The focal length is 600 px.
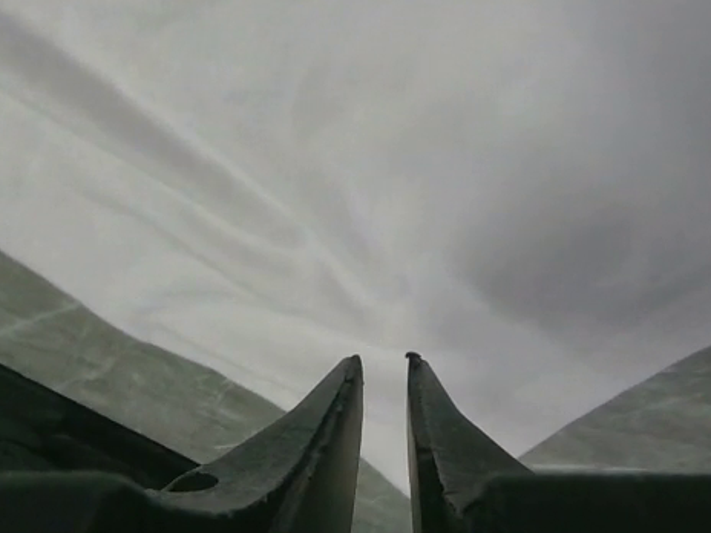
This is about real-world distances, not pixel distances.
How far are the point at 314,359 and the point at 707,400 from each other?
0.14 m

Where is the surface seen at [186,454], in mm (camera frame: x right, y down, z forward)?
(-85, 94, 305)

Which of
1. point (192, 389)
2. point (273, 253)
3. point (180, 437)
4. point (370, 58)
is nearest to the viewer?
point (370, 58)

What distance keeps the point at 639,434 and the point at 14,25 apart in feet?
0.76

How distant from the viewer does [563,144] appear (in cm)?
14.3

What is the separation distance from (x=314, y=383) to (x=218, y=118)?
4.50 inches

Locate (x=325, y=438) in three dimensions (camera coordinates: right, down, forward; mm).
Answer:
(-5, 27, 93)

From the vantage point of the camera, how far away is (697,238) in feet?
0.50

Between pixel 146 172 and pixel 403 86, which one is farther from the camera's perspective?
pixel 146 172

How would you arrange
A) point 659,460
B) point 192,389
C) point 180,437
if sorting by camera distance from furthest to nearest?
1. point 180,437
2. point 192,389
3. point 659,460

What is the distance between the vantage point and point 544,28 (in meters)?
0.13

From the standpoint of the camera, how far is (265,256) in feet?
0.64

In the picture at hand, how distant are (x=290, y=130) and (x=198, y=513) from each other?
0.13m

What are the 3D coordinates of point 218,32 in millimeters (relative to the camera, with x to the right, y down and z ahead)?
(-32, -55, 147)

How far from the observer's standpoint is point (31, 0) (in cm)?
15.3

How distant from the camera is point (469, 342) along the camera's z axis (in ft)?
0.66

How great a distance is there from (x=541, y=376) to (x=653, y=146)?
0.306 ft

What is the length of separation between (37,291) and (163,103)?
11.4 centimetres

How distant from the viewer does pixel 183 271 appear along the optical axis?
8.22 inches

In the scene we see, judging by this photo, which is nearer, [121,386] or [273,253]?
[273,253]

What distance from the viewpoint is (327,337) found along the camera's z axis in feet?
0.71

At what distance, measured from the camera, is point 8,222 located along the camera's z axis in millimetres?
213

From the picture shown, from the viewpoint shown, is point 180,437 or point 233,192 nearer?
point 233,192
